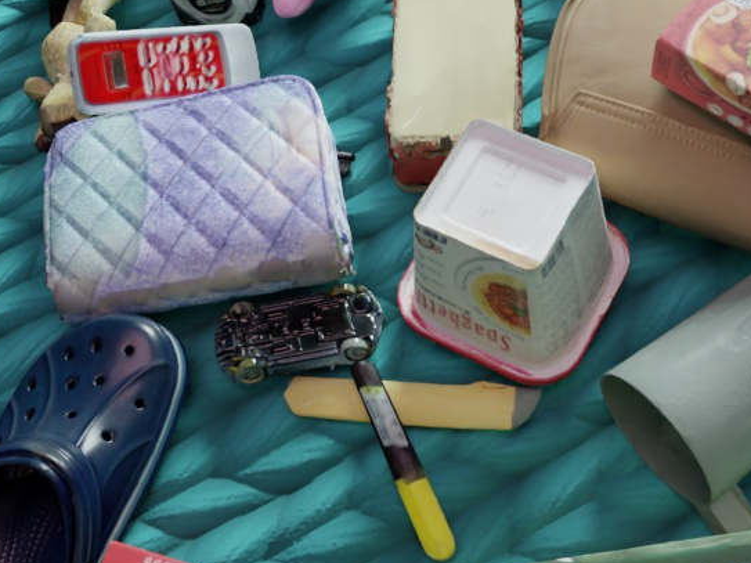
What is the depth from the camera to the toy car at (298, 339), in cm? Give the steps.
Opposite edges: (213, 346), (382, 317)
Real size across the view ≈ 10.5 cm
Size in the image = √((382 − 213)² + (346 − 317)²) = 171 px
Focal length ≈ 1270 px
Depth = focal length × real size / size in the image = 1270 × 10.5 / 171 = 78.0 cm
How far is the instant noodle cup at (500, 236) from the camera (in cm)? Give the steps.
Opposite edges: (573, 152), (467, 357)
Real size across the view ≈ 13.2 cm
Size in the image = √((573 − 467)² + (357 − 152)²) = 231 px
Depth = focal length × real size / size in the image = 1270 × 13.2 / 231 = 72.6 cm
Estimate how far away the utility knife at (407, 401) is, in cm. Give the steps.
Opposite edges: (284, 399), (535, 407)
Real size across the view ≈ 14.9 cm
Size in the image = √((535 − 284)² + (407 − 399)²) = 251 px
Depth = focal length × real size / size in the image = 1270 × 14.9 / 251 = 75.4 cm
